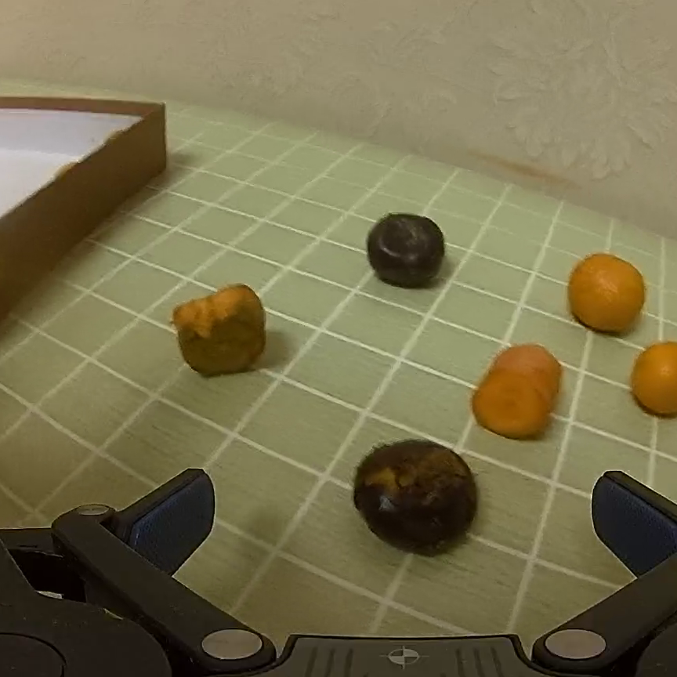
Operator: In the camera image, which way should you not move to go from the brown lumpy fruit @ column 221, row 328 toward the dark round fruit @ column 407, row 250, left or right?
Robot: left
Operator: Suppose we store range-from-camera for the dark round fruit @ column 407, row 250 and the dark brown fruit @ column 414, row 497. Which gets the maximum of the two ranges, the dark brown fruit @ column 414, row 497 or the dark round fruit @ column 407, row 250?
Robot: the dark round fruit
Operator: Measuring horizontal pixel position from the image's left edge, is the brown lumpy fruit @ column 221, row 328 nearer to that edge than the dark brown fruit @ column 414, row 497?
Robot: yes
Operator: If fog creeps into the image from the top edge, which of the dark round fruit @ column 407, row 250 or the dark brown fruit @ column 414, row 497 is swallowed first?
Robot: the dark round fruit
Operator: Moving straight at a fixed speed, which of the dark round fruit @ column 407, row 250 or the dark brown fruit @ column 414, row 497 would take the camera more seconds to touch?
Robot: the dark round fruit
